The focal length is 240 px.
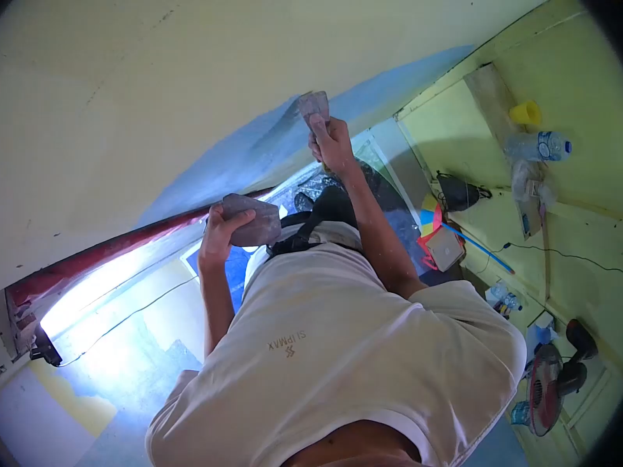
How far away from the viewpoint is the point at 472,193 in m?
1.19

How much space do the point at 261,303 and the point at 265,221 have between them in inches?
6.28

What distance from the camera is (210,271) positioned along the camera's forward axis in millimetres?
395

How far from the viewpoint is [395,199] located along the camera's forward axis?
2019mm

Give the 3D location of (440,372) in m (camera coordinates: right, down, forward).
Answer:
(0.112, 0.117, 0.156)

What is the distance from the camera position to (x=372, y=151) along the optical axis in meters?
1.93

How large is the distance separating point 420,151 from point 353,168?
1.71 meters

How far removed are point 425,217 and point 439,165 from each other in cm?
58.1

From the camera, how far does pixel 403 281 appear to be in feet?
1.33

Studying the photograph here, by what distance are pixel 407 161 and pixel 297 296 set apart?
1.96m

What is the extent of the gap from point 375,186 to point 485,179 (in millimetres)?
1095

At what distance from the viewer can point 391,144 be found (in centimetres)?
190.1

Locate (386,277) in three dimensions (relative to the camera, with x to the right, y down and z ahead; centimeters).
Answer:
(13.9, 8.1, 42.3)

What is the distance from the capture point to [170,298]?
7.682 feet

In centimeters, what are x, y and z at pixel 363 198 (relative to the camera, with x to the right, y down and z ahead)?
(9.2, -6.2, 41.4)

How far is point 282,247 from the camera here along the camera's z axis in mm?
448

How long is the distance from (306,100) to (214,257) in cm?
30.1

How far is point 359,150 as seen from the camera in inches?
75.45
